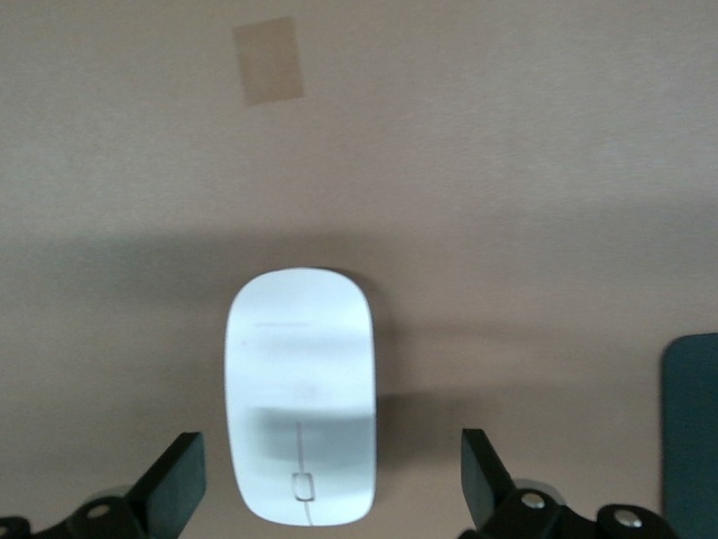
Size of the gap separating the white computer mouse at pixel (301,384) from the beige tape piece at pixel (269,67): 0.064 meters
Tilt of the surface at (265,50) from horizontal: 0 degrees
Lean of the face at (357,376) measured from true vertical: 84 degrees
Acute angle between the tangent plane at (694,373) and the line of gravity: 89 degrees
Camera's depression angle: 81 degrees
